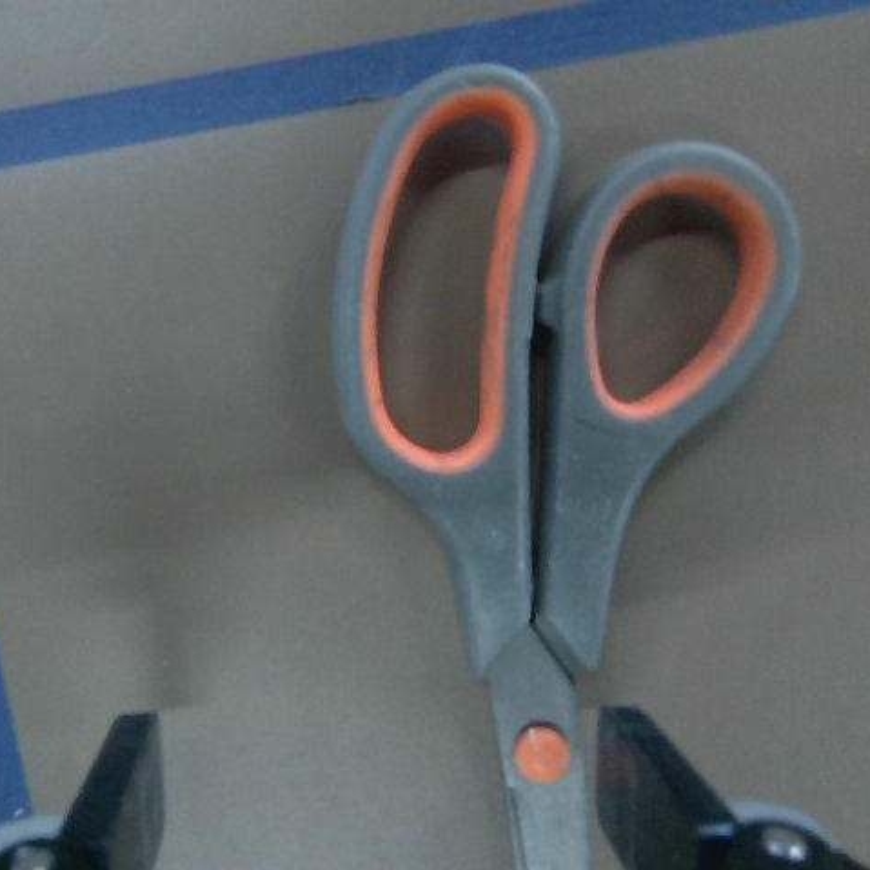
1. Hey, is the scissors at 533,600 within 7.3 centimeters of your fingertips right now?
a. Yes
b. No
a. Yes
